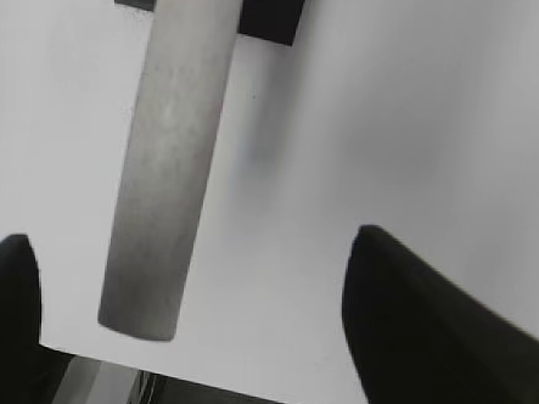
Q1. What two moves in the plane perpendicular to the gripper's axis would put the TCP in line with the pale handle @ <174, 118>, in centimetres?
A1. 0.4 cm to the left, then 2.9 cm up

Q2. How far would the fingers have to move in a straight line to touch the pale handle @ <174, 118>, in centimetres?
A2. 3.4 cm

